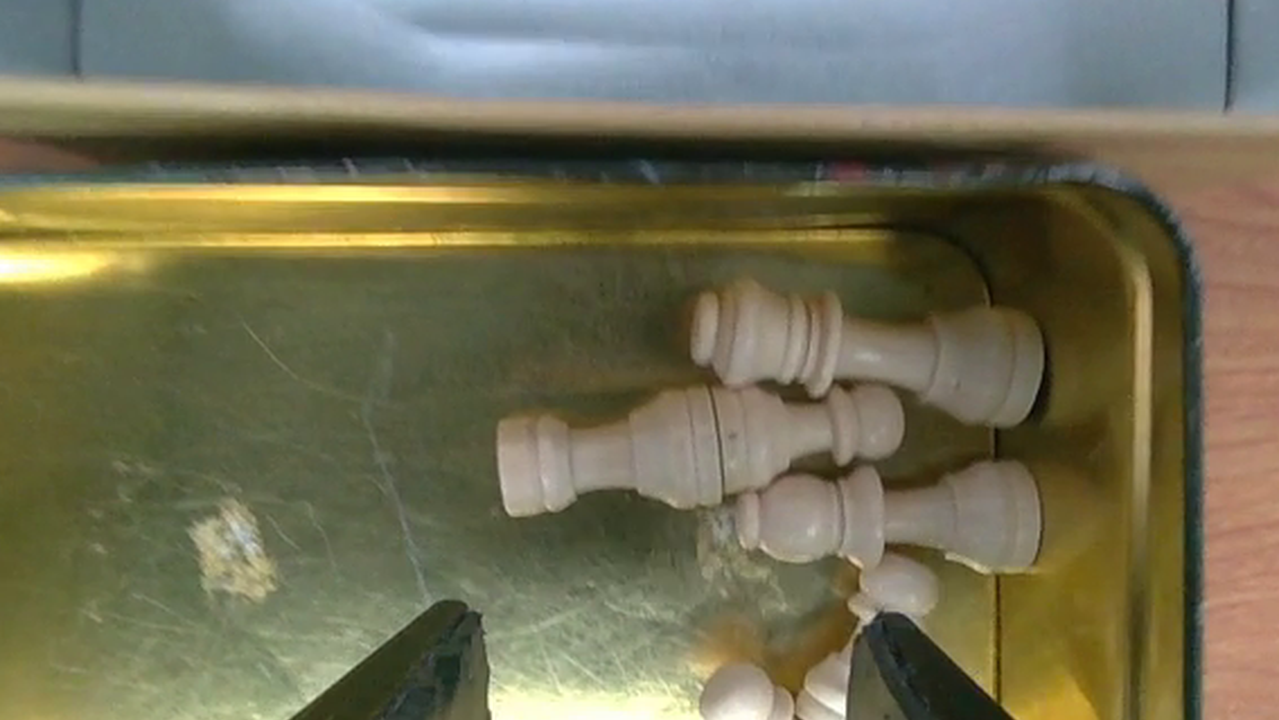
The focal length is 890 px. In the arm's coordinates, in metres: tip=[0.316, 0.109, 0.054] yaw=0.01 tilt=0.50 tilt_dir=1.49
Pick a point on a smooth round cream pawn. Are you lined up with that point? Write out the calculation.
Smooth round cream pawn: at (745, 709)
Where the gripper would land: (669, 560)
Gap right in the image: about 0.011 m
Gap up in the image: about -0.021 m
Image right, in the arm's axes = (cos(yaw), sin(yaw)) = (cos(0.01), sin(0.01)) = (1.000, 0.010)
Image up, in the arm's axes = (-sin(yaw), cos(yaw)) = (-0.010, 1.000)
Move = gap right * image right + gap up * image up = 0.011 * (1.000, 0.010) + (-0.021) * (-0.010, 1.000) = (0.011, -0.021) m
New position = tip + move = (0.316, 0.109) + (0.011, -0.021) = (0.327, 0.088) m
Length of the move = sqrt(0.011^2 + (-0.021)^2) = 0.024 m
Lined up (within 0.02 m)? 0.024 >= 0.02, so no
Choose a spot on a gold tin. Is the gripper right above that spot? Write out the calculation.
Gold tin: at (199, 366)
Where the gripper would land: (669, 560)
Gap right in the image: about -0.072 m
Gap up in the image: about 0.032 m
Image right, in the arm's axes = (cos(yaw), sin(yaw)) = (cos(0.01), sin(0.01)) = (1.000, 0.010)
Image up, in the arm's axes = (-sin(yaw), cos(yaw)) = (-0.010, 1.000)
Move = gap right * image right + gap up * image up = -0.072 * (1.000, 0.010) + 0.032 * (-0.010, 1.000) = (-0.072, 0.031) m
New position = tip + move = (0.316, 0.109) + (-0.072, 0.031) = (0.244, 0.140) m
Length of the move = sqrt((-0.072)^2 + 0.031^2) = 0.078 m
Lined up (within 0.02 m)? 0.078 >= 0.02, so no
